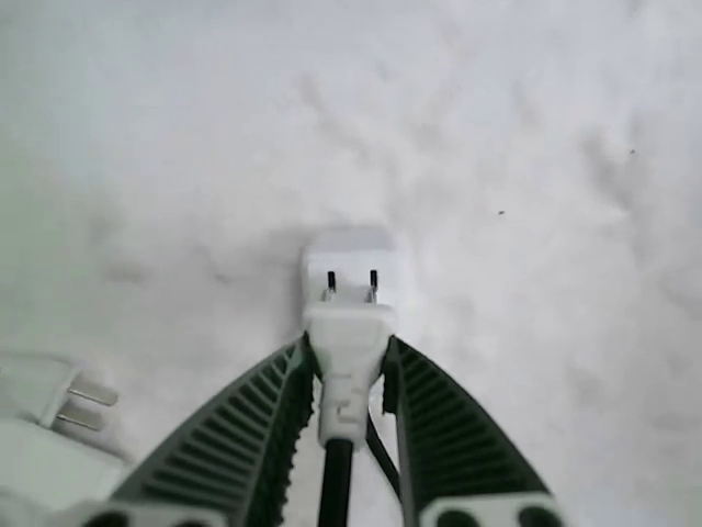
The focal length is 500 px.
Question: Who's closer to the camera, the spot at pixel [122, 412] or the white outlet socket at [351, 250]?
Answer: The white outlet socket at [351, 250]

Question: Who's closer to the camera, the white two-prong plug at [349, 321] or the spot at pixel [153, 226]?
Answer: The white two-prong plug at [349, 321]

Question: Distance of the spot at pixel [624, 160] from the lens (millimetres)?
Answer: Roughly 137 millimetres

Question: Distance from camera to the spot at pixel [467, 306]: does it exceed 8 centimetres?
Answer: Yes

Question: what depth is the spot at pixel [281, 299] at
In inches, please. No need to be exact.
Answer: Roughly 6 inches

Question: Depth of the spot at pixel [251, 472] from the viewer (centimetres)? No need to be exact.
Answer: Roughly 9 centimetres

